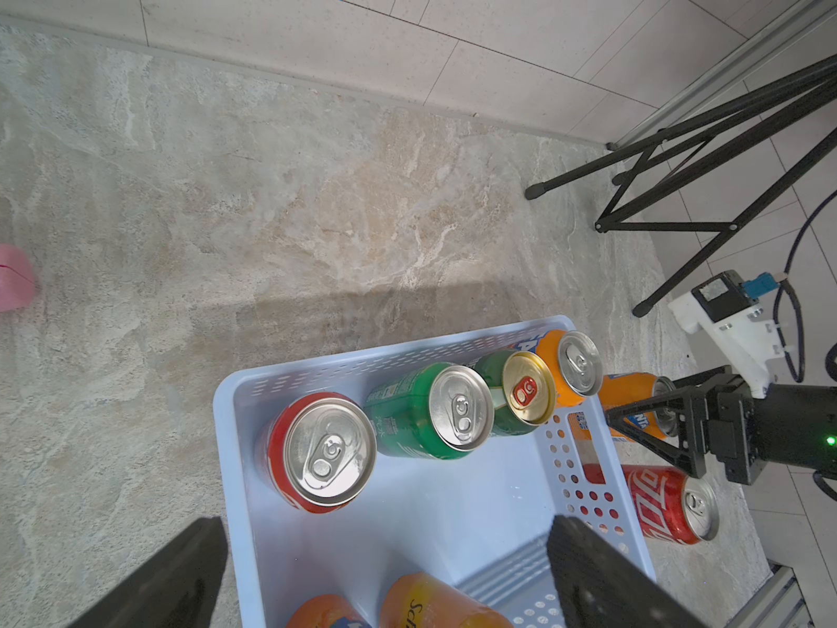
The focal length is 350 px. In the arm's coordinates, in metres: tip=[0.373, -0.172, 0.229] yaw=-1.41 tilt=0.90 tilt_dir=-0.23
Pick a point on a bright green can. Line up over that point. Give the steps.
Bright green can: pixel (429, 413)
Where the gripper would land: (305, 497)
Gap right in the picture ≈ 0.076 m
Gap up in the picture ≈ 0.042 m
Picture right, in the arm's axes = (cos(yaw), sin(yaw)) = (cos(-1.41), sin(-1.41)) = (0.160, -0.987)
Picture up, in the arm's axes = (-sin(yaw), cos(yaw)) = (0.987, 0.160)
Move = gap right × picture right + gap up × picture up = 0.076 × (0.160, -0.987) + 0.042 × (0.987, 0.160) = (0.054, -0.068) m
New position = tip + move = (0.373, -0.172) + (0.054, -0.068) = (0.427, -0.240) m
Length of the move = √(0.054² + (-0.068)²) = 0.087 m
Lined up before moving (within 0.02 m)? 0.087 ≥ 0.02, so no
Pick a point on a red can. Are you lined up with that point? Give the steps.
Red can: pixel (673, 498)
Where the gripper would land: (305, 497)
Gap right in the picture ≈ 0.329 m
Gap up in the picture ≈ -0.014 m
Picture right, in the arm's axes = (cos(yaw), sin(yaw)) = (cos(-1.41), sin(-1.41)) = (0.160, -0.987)
Picture up, in the arm's axes = (-sin(yaw), cos(yaw)) = (0.987, 0.160)
Move = gap right × picture right + gap up × picture up = 0.329 × (0.160, -0.987) + (-0.014) × (0.987, 0.160) = (0.039, -0.327) m
New position = tip + move = (0.373, -0.172) + (0.039, -0.327) = (0.412, -0.499) m
Length of the move = √(0.039² + (-0.327)²) = 0.329 m
Lined up (within 0.02 m)? 0.329 ≥ 0.02, so no
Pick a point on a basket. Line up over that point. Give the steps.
Basket: pixel (443, 517)
Where the gripper would land: (305, 497)
Gap right in the picture ≈ 0.156 m
Gap up in the picture ≈ -0.030 m
Picture right, in the arm's axes = (cos(yaw), sin(yaw)) = (cos(-1.41), sin(-1.41)) = (0.160, -0.987)
Picture up, in the arm's axes = (-sin(yaw), cos(yaw)) = (0.987, 0.160)
Move = gap right × picture right + gap up × picture up = 0.156 × (0.160, -0.987) + (-0.030) × (0.987, 0.160) = (-0.005, -0.159) m
New position = tip + move = (0.373, -0.172) + (-0.005, -0.159) = (0.368, -0.331) m
Length of the move = √((-0.005)² + (-0.159)²) = 0.159 m
Lined up before moving (within 0.02 m)? 0.159 ≥ 0.02, so no
